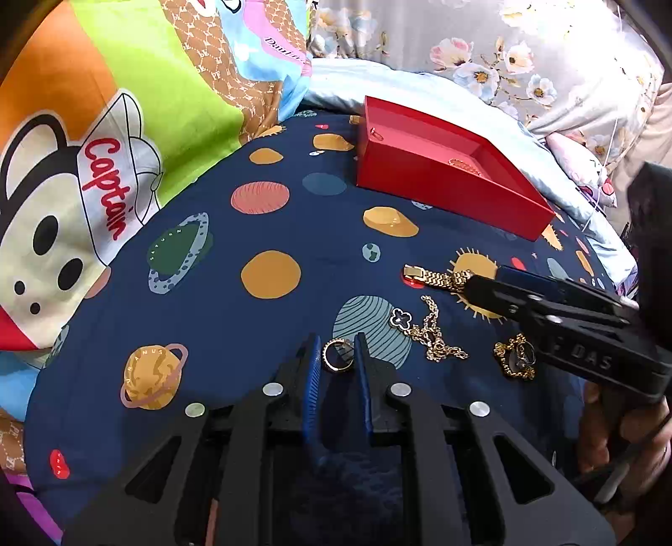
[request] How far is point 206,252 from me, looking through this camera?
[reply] 15 centimeters
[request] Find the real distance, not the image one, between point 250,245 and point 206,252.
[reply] 3 centimeters
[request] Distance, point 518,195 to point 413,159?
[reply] 12 centimeters
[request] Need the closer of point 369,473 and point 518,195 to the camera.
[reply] Point 369,473
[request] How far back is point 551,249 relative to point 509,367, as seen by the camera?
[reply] 12 centimeters
